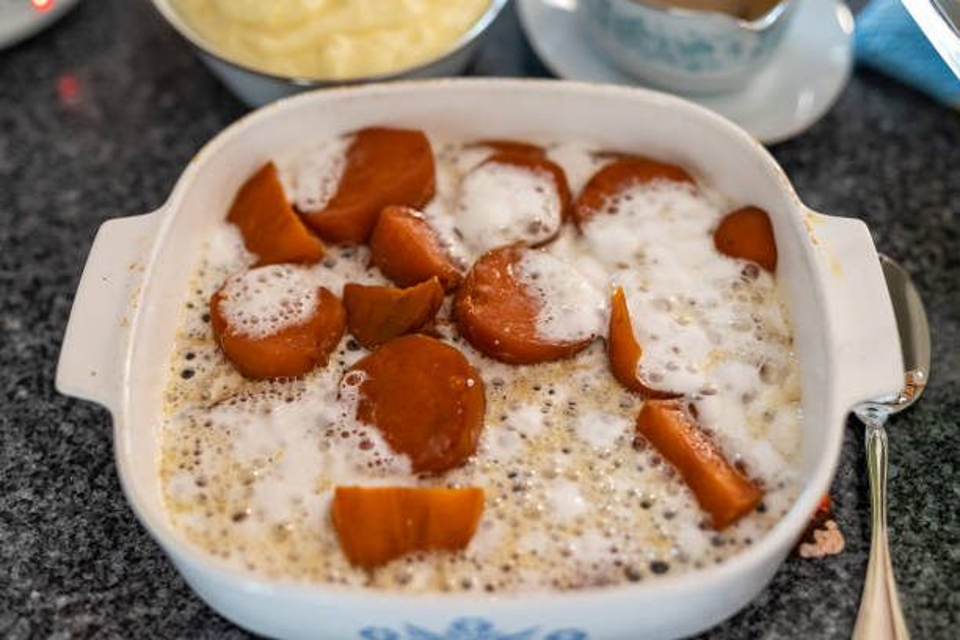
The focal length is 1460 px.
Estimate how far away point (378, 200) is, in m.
0.52
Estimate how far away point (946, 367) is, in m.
0.53
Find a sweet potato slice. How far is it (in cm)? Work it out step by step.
Location: (403, 521)
Endpoints: (334, 527), (482, 512)
Apparent size = √((482 − 334)² + (527 − 512)²) = 149 px
Real size ≈ 4.4 cm
Depth = focal length × real size / apparent size = 1460 × 4.4 / 149 = 43.1 cm
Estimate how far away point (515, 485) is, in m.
0.45
